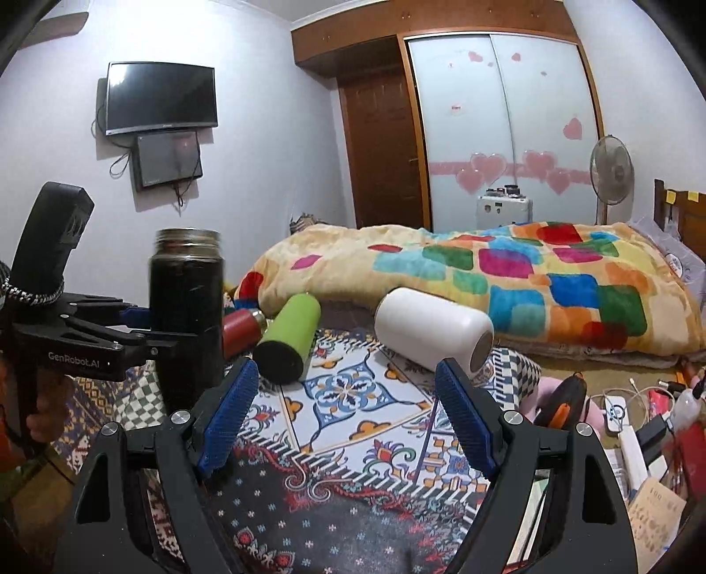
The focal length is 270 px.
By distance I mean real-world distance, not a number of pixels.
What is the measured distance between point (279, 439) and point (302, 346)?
0.398 ft

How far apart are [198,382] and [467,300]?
551 millimetres

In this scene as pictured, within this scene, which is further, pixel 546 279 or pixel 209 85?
pixel 209 85

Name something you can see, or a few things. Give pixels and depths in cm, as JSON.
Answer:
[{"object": "white cup", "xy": [435, 330], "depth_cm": 27.6}, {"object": "colourful quilt", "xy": [507, 282], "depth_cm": 59.2}, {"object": "black cup", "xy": [185, 308], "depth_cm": 15.8}, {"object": "green cup", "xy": [288, 337], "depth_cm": 32.5}, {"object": "patchwork cloth", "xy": [353, 442], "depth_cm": 23.2}]

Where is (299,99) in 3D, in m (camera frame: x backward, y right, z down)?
(-2.049, -0.421, -1.801)

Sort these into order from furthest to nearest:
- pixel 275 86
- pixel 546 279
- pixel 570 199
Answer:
pixel 275 86, pixel 570 199, pixel 546 279

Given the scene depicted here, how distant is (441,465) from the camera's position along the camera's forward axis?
192mm

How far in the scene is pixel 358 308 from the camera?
660mm

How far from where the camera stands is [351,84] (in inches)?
92.53

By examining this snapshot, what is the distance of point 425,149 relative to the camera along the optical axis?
73.00 inches

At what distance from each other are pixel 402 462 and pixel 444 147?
2.147m

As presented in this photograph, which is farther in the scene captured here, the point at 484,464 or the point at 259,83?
the point at 259,83

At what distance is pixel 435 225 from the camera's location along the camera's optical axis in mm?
2083

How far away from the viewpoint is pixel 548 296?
51.9 centimetres

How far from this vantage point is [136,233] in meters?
1.043

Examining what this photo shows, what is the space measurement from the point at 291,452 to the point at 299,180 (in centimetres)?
230.7

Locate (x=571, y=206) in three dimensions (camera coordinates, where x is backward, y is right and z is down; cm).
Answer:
(-143.5, 168.6, -64.5)

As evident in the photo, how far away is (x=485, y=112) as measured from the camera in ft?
4.920
